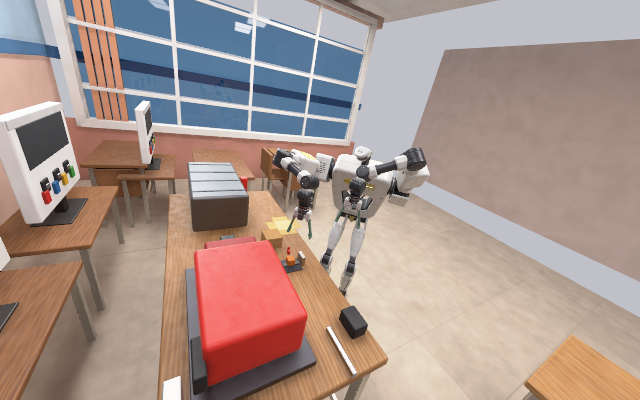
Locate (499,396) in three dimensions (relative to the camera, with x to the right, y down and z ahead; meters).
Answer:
(1.303, 1.426, 1.697)

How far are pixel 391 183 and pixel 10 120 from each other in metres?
2.12

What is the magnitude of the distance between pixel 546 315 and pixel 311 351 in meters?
3.05

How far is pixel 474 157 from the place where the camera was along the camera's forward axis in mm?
5556

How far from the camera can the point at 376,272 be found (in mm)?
2700

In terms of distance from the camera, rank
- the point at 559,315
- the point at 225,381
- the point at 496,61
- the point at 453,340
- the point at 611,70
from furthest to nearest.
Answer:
the point at 496,61, the point at 611,70, the point at 559,315, the point at 453,340, the point at 225,381

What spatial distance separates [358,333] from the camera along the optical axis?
3.478 feet

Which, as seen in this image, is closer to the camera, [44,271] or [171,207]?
[44,271]

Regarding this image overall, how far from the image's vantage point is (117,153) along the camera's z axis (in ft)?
8.54

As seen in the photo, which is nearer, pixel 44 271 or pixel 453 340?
pixel 44 271

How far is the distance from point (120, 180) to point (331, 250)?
7.375ft

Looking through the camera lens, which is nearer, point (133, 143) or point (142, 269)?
point (142, 269)

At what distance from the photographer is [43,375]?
4.431 feet

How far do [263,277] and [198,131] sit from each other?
3.57m

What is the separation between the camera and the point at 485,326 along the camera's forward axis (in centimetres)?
226.4

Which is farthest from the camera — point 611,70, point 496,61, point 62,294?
point 496,61

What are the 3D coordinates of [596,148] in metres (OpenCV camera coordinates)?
(4.624, -0.861, 3.910)

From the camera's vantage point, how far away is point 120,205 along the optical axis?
3.00m

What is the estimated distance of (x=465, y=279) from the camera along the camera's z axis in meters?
2.88

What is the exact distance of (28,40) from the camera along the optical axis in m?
2.50

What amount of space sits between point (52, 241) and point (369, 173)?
1.99 m

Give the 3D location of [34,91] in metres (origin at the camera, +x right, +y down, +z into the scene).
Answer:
(-3.114, -1.183, 2.550)

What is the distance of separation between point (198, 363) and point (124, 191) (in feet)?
8.18
